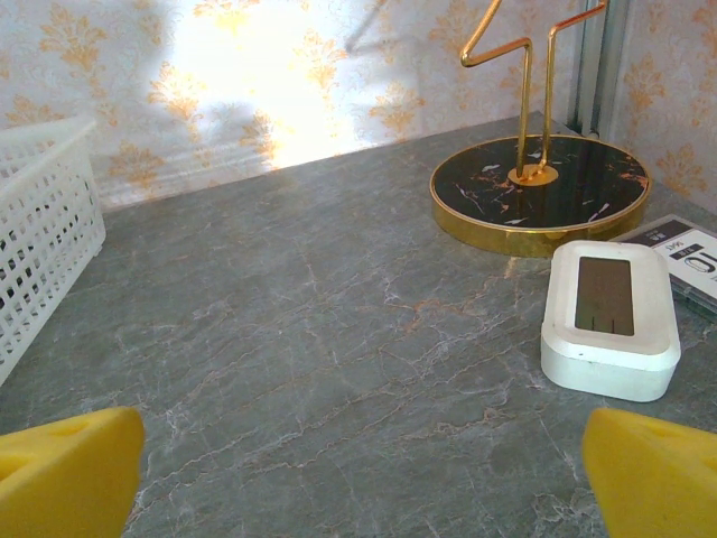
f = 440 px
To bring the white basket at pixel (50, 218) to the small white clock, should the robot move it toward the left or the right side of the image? right
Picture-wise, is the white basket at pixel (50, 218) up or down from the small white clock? up
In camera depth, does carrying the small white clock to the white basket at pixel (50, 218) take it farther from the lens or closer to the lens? farther
